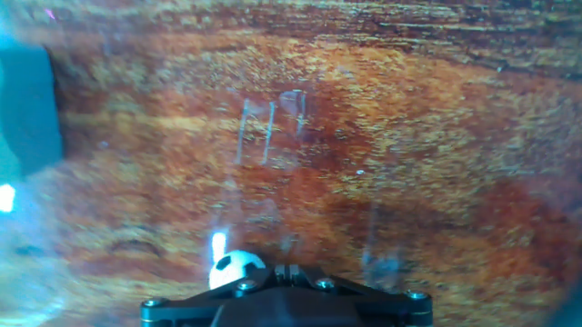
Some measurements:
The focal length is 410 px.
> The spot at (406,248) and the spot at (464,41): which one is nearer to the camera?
spot at (464,41)
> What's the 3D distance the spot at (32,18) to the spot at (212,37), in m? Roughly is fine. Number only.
0.10
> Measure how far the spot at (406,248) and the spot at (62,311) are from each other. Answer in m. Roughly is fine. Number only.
0.24
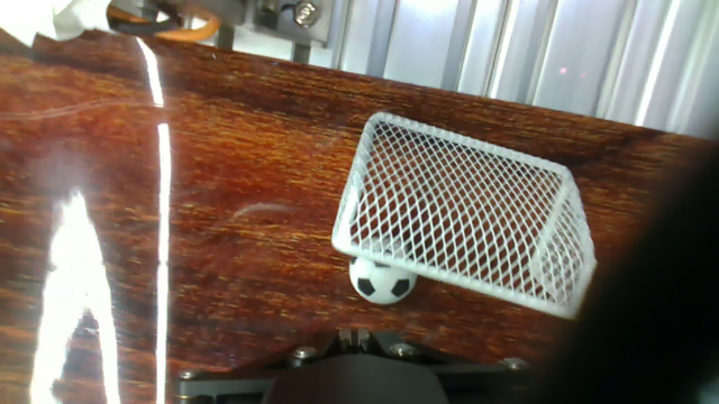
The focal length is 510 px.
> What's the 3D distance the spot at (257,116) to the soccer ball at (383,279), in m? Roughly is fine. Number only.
0.11
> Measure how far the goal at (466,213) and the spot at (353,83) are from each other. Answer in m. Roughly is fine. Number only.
0.09
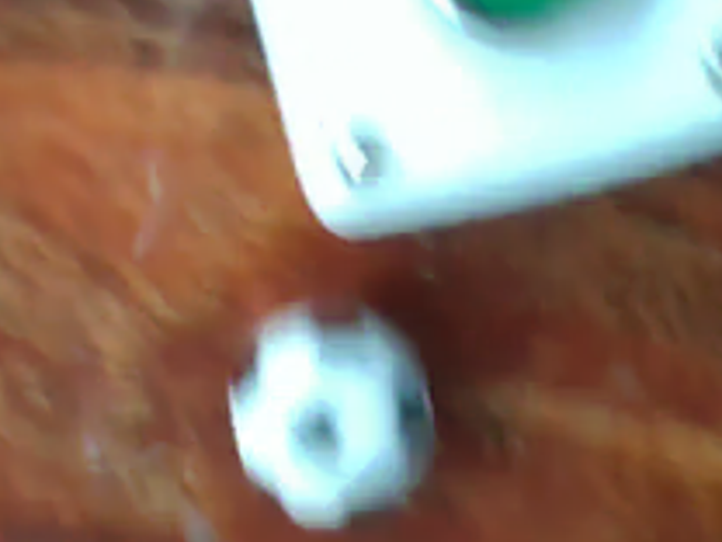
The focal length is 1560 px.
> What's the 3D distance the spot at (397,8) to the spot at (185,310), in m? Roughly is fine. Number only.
0.10
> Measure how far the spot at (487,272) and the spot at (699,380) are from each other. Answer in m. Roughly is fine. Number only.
0.04
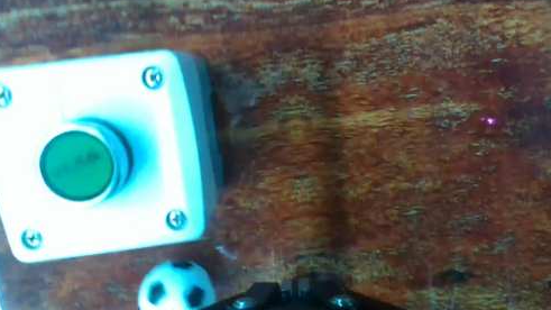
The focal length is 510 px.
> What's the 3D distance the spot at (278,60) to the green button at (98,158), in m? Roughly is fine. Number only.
0.11
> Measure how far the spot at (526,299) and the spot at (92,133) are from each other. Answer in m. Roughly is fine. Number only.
0.24
